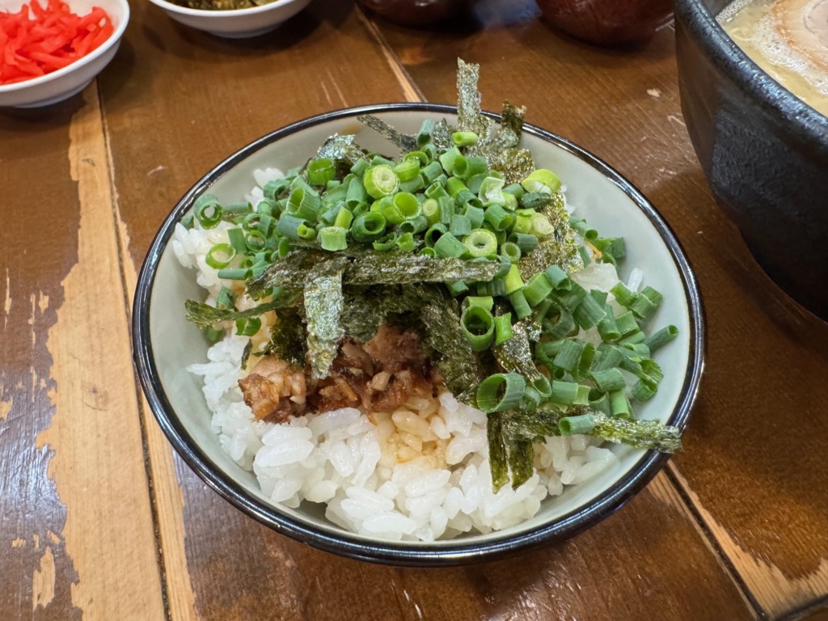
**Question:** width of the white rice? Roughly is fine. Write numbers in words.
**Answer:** nine centimetres

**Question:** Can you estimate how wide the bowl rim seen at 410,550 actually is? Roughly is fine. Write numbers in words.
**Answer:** eleven centimetres

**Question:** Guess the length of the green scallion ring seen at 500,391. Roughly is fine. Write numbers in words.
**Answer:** one centimetre

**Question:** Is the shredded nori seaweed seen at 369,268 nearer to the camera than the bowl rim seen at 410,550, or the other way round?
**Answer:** the bowl rim

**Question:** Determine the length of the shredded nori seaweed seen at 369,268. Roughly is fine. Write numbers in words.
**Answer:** six centimetres

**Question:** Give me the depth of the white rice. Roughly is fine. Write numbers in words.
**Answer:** nineteen centimetres

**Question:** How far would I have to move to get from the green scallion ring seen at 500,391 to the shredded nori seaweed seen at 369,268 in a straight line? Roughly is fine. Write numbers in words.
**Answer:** four centimetres

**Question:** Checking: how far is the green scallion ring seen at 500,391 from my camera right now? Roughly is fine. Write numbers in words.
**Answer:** eighteen centimetres

